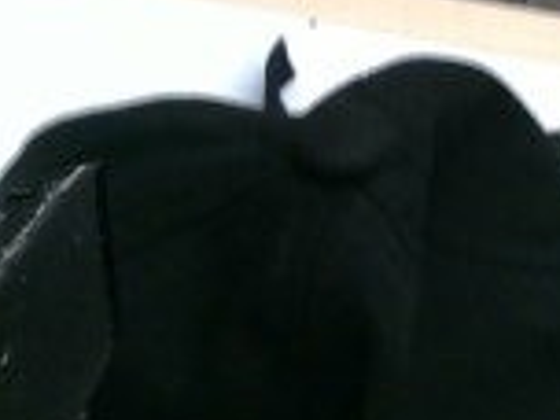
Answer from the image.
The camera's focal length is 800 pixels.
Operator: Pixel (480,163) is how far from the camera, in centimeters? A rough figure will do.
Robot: 19
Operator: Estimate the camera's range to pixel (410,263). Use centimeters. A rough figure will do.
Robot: 13
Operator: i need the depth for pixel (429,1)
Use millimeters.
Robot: 391
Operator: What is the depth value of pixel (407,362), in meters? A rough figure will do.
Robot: 0.12
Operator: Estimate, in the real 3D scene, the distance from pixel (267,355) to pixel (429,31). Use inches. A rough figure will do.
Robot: 11
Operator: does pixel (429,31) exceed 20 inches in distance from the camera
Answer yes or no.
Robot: no
